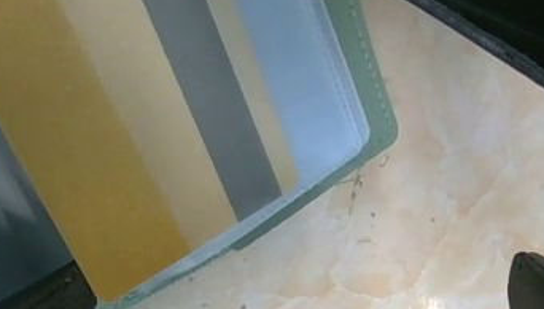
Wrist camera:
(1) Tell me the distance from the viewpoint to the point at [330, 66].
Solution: 0.178 metres
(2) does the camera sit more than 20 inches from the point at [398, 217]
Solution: No
